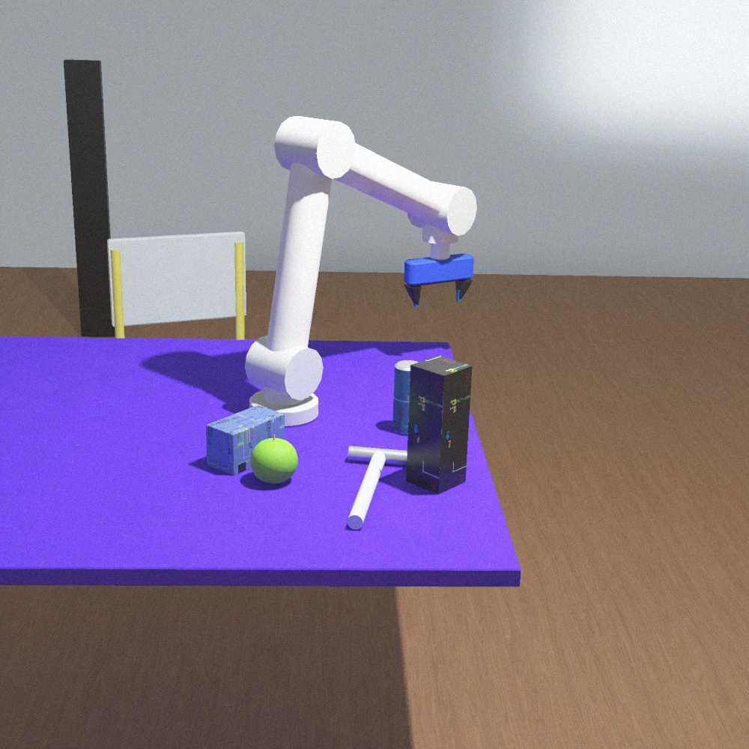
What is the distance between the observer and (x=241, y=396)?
2.288 m

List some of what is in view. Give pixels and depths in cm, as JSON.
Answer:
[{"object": "box", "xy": [438, 423], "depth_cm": 184.0}]

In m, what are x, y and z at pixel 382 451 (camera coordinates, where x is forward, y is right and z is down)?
(1.981, 0.014, 0.135)

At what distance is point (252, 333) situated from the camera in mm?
5324

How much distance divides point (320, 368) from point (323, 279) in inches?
164.64

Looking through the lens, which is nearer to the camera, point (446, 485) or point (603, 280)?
point (446, 485)

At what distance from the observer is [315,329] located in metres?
5.405

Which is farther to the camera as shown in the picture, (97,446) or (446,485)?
(97,446)

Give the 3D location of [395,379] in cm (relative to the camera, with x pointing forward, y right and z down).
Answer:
(209.1, 4.0, 0.9)

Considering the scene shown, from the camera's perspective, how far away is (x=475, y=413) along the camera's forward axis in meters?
4.429

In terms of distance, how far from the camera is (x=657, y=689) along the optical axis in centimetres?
273.1

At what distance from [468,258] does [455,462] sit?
27.47 inches

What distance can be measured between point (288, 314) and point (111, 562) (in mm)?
648

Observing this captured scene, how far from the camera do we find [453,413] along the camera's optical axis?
185.2 cm

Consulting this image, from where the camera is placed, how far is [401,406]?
6.875 feet

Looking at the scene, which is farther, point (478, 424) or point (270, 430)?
point (478, 424)

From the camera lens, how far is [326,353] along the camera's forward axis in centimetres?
256.2

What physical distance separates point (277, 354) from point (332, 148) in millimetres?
394
